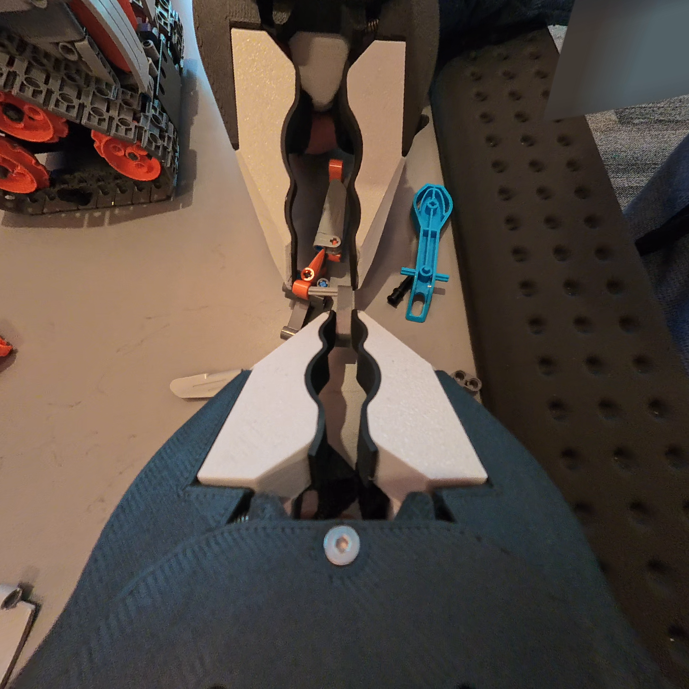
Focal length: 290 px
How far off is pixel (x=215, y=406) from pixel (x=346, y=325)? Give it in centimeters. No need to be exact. 8
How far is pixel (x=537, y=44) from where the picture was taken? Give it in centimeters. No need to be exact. 22
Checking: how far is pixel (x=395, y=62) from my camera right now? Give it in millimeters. 119
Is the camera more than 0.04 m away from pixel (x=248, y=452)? yes
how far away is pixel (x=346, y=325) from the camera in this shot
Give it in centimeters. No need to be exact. 14
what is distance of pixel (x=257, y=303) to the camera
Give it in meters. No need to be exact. 0.18
